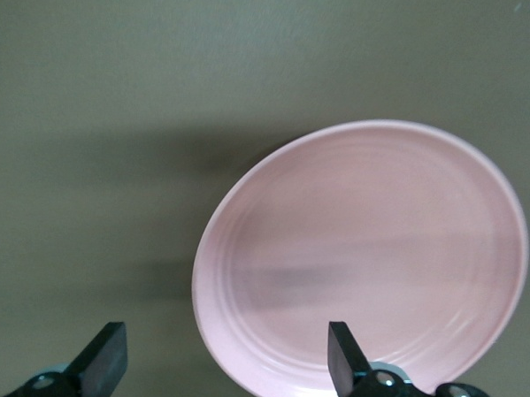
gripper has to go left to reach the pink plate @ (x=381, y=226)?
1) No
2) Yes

1) No

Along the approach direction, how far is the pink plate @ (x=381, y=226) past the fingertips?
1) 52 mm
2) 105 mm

1) 52 mm

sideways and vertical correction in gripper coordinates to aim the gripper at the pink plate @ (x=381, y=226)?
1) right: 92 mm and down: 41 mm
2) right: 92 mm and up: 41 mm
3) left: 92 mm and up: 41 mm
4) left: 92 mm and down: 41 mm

2) right: 92 mm and up: 41 mm

